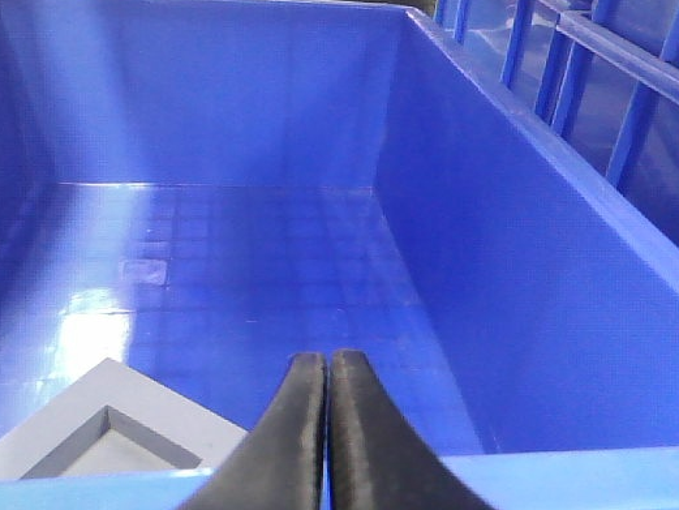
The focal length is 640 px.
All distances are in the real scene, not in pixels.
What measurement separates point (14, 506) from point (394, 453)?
0.291ft

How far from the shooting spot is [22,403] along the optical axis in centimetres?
36.0

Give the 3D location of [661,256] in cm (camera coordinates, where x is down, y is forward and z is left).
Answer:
(0.0, 23.7, -11.6)

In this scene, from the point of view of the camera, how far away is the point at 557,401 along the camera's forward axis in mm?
290

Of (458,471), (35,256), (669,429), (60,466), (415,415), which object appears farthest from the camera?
(35,256)

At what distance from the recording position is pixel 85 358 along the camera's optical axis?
0.394 metres

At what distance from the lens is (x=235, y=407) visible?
0.371m

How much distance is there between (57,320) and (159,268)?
0.083 meters

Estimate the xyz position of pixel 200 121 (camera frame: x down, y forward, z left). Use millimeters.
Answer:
(-115, 556, 121)

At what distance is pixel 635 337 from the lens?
239 mm

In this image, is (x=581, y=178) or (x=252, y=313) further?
(x=252, y=313)

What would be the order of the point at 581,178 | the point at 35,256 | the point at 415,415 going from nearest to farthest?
the point at 581,178 < the point at 415,415 < the point at 35,256

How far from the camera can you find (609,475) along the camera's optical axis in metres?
0.150

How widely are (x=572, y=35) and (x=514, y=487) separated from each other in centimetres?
51.3

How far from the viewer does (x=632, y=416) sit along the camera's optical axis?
24.0 centimetres

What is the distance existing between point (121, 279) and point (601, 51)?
1.361ft

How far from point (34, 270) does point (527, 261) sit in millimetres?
342

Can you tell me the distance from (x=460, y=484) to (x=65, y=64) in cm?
52.5

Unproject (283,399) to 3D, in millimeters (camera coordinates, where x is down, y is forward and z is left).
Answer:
(22, 98, 8)

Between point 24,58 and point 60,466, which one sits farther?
point 24,58

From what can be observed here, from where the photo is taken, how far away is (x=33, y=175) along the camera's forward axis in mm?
553

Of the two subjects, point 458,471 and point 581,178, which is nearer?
point 458,471

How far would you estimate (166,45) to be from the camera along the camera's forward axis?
1.689ft
